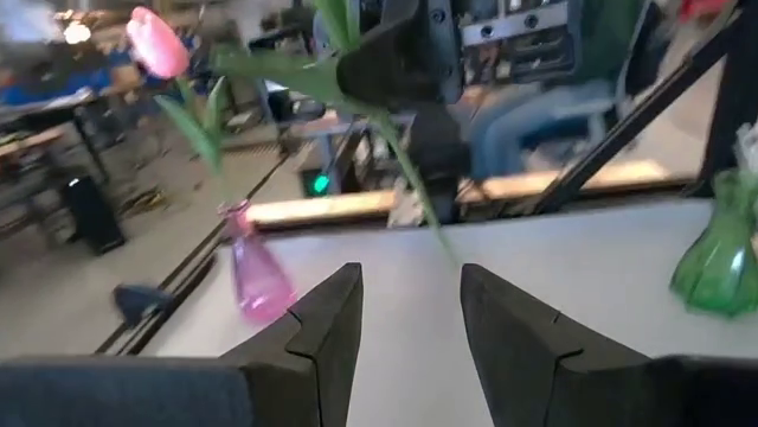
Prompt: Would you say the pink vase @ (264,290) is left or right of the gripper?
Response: left

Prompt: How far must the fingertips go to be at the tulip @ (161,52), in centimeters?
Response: 29.4

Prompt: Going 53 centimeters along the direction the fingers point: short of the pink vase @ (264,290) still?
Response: no

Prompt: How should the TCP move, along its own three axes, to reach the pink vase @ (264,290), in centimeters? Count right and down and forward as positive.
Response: -15.0, 18.2, 30.1

